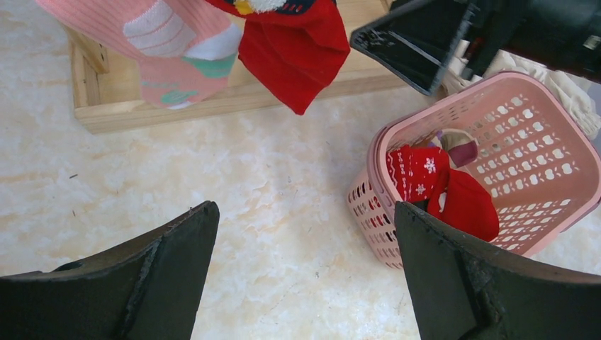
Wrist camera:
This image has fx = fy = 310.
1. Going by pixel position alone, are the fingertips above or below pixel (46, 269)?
above
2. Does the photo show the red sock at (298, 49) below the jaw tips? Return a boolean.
false
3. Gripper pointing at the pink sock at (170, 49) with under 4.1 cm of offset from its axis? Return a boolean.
false
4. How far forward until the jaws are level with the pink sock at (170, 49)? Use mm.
136 mm
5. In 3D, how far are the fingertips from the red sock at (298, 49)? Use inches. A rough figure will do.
5 in
